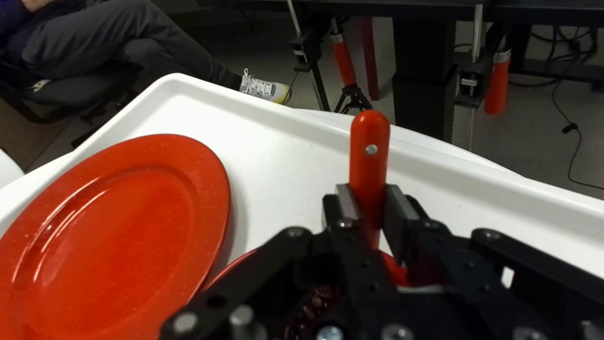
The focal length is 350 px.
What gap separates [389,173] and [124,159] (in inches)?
11.22

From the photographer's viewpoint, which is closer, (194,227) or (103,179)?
(194,227)

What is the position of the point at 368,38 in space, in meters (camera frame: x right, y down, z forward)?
(0.255, -0.497, 1.309)

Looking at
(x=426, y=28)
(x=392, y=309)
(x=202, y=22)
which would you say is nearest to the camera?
(x=392, y=309)

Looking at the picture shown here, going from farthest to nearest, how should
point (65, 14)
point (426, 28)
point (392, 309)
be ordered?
point (65, 14) > point (426, 28) > point (392, 309)

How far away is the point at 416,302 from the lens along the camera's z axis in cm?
9.3

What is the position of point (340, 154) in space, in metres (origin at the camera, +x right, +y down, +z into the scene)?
(0.038, -0.015, 0.334)

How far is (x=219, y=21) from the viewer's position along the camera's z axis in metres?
2.227

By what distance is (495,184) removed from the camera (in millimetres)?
251

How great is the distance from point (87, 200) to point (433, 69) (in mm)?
463

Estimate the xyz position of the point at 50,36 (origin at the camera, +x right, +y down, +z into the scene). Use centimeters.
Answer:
(-75.8, -40.4, 104.6)

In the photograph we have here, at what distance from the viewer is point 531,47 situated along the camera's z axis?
54.04 inches

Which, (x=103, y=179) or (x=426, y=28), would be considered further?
(x=426, y=28)

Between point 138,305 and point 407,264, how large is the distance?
0.799 feet

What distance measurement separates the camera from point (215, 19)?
2220 mm

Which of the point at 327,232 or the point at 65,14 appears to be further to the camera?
the point at 65,14

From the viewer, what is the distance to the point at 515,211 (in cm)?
25.4

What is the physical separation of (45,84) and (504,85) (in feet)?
4.333

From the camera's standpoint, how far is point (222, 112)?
0.420 meters

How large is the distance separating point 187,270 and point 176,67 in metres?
0.988

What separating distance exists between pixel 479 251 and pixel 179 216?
0.280m

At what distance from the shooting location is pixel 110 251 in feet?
1.078

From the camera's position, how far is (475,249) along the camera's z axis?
0.117 m
